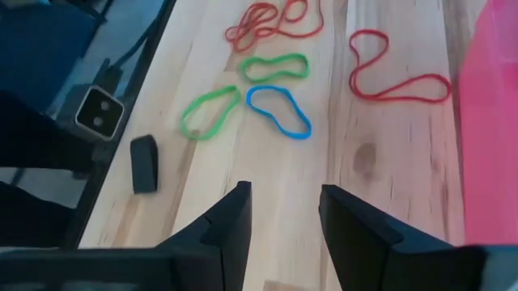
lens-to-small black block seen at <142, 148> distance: 25 cm.
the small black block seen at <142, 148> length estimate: 5 cm.
